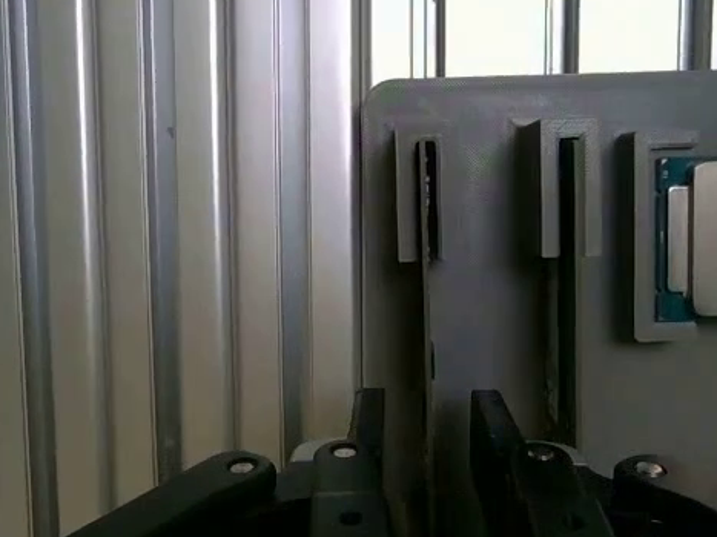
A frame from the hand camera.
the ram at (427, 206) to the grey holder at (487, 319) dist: 45 mm
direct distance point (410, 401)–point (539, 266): 55 mm
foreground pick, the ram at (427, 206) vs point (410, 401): the ram at (427, 206)
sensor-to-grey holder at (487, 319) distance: 176 mm
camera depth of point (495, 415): 136 mm
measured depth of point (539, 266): 174 mm
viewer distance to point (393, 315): 180 mm
